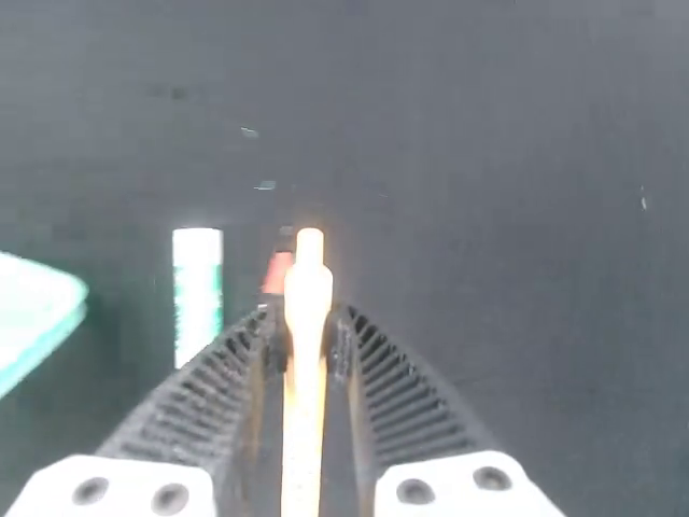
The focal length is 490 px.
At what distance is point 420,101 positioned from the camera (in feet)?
1.051

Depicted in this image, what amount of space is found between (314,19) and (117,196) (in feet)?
0.552

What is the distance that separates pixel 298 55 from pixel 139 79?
0.101 meters

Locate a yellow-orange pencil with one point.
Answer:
(308, 263)

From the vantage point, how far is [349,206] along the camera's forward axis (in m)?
0.311

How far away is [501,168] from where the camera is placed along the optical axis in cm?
32.1

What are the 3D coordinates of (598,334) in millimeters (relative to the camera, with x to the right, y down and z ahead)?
(168, 53, 318)

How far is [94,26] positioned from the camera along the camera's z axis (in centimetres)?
30.7

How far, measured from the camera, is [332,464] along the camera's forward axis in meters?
0.298

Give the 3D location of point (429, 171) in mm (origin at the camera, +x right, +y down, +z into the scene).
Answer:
(59, -52, 317)

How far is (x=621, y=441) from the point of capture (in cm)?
31.3

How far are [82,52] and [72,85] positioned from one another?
22 millimetres

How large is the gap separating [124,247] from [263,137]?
0.109 meters

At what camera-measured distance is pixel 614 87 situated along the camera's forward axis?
0.332 metres

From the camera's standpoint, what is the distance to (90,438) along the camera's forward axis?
287mm
